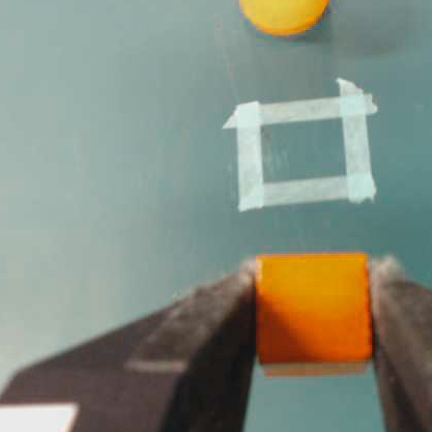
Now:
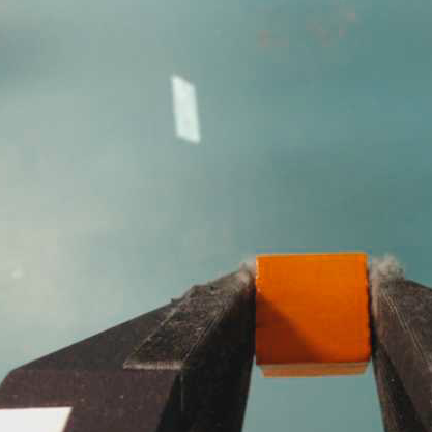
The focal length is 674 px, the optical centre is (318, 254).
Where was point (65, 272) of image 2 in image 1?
out of view
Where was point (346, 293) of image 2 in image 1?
moved
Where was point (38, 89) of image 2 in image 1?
out of view
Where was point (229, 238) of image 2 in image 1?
out of view
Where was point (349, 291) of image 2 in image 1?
moved
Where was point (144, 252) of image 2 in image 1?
out of view
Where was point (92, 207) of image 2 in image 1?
out of view
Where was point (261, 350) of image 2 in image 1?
on the gripper
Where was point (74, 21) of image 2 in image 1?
out of view
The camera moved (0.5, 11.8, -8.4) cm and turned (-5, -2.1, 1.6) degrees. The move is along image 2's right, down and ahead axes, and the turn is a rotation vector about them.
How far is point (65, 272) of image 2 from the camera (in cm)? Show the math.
Same point in image 1: out of view, so can't triangulate
Depth: about 33.6 cm
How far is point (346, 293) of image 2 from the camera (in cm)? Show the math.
Same point in image 1: it moved, so can't triangulate
Depth: about 15.5 cm
